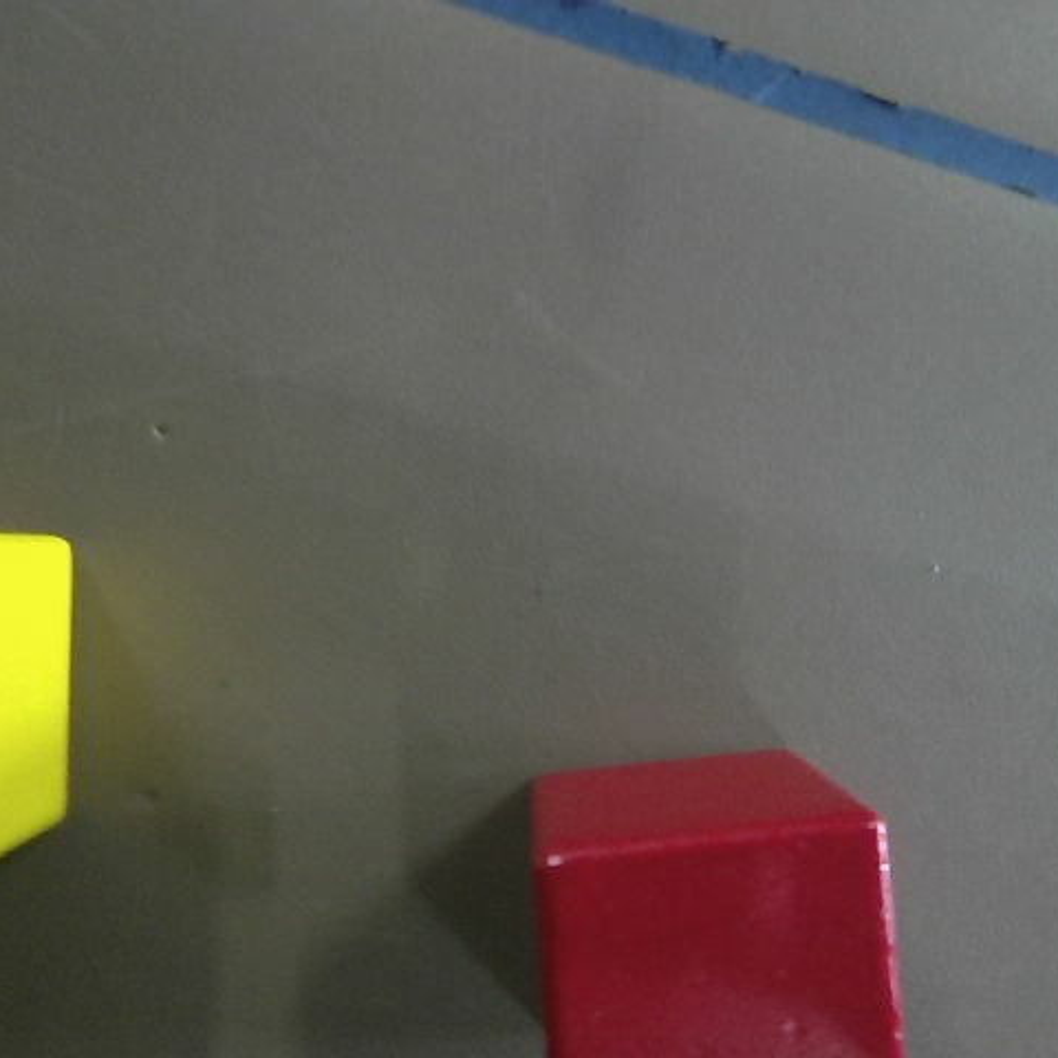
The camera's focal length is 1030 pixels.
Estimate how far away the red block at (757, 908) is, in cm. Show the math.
Physical span ≈ 5.0 cm
Edge pixels: (539, 924), (891, 899)
Apparent span = √((891 − 539)² + (924 − 899)²) = 353 px
Depth = focal length × physical span / apparent span = 1030 × 5.0 / 353 = 14.6 cm
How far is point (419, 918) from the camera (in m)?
0.185
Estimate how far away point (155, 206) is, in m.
0.184
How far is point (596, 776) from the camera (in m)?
0.183
